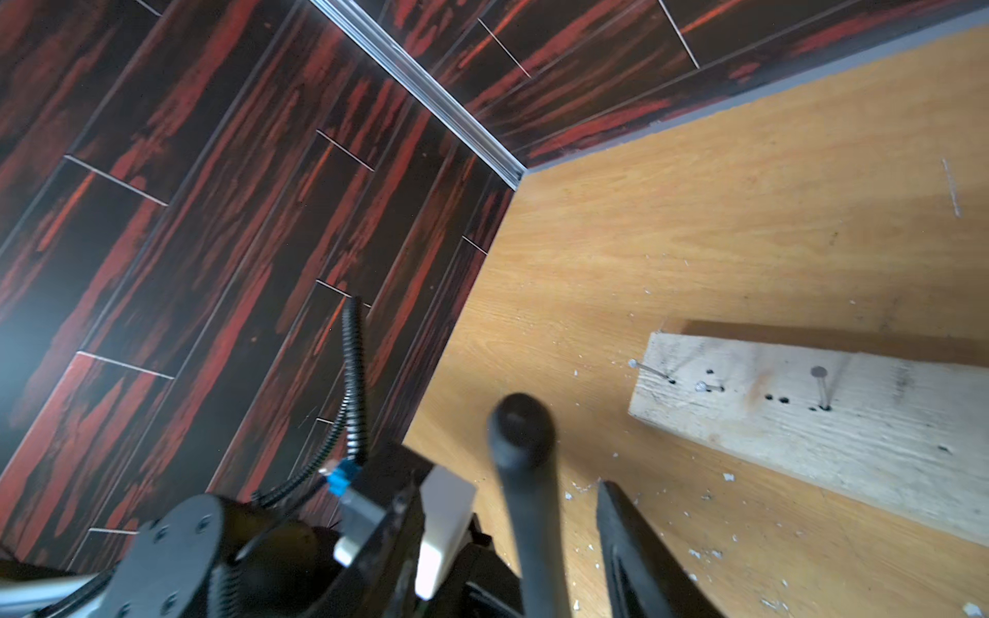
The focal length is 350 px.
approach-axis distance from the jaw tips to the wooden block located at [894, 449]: 7.9 cm.
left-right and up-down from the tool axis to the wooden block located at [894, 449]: Right by 21.9 cm / down by 6.5 cm.
